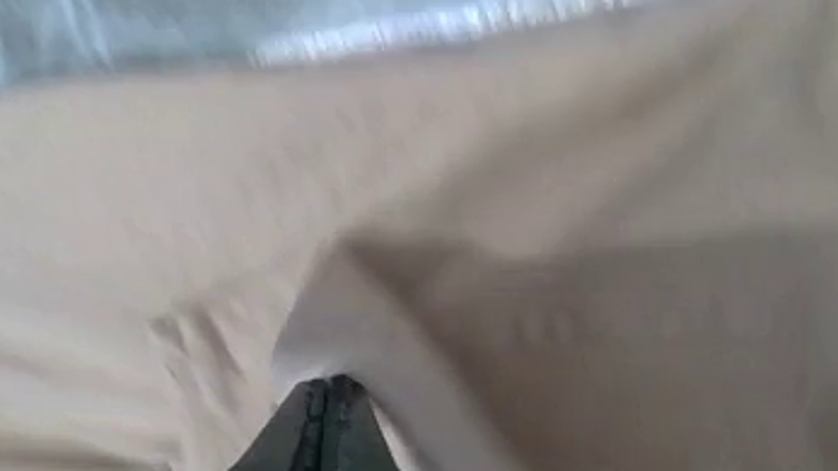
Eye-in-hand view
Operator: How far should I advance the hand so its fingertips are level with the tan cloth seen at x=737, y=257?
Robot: 2.2 inches.
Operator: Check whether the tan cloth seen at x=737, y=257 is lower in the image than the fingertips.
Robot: No.
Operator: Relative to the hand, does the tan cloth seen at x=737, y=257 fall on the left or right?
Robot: Right.
